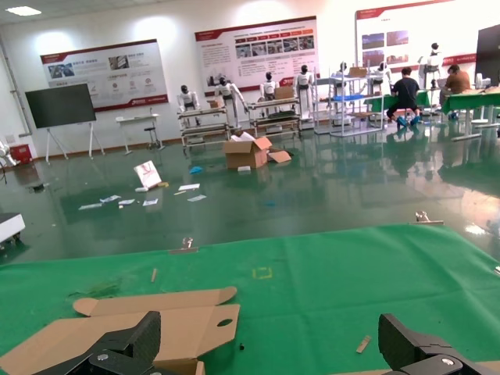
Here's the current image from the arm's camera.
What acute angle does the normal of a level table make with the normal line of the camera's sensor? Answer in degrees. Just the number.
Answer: 74
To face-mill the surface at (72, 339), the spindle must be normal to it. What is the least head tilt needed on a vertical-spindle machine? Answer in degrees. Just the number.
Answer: 15
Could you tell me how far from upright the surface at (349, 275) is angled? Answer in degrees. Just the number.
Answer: 90
